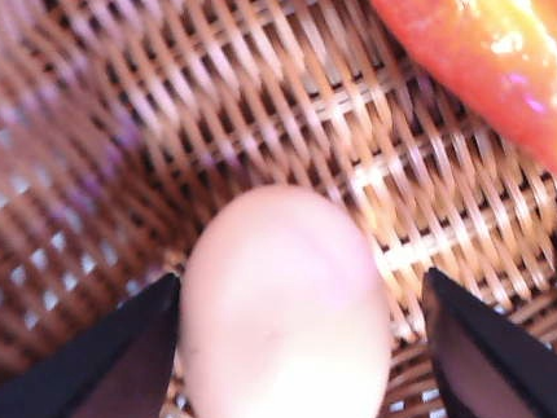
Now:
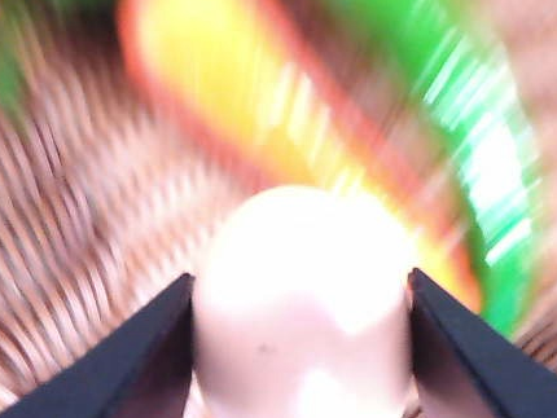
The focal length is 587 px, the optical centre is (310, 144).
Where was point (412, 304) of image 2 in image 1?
on the gripper
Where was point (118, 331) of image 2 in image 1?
on the gripper
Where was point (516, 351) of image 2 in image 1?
on the gripper
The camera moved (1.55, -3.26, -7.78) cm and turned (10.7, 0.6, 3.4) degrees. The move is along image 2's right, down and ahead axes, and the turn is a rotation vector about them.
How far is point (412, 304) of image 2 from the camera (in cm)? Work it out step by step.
Match in image 1: it moves with the camera, so can't triangulate
Depth ~ 11.0 cm
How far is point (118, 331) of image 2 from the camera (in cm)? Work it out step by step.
Match in image 1: it moves with the camera, so can't triangulate
Depth ~ 9.6 cm
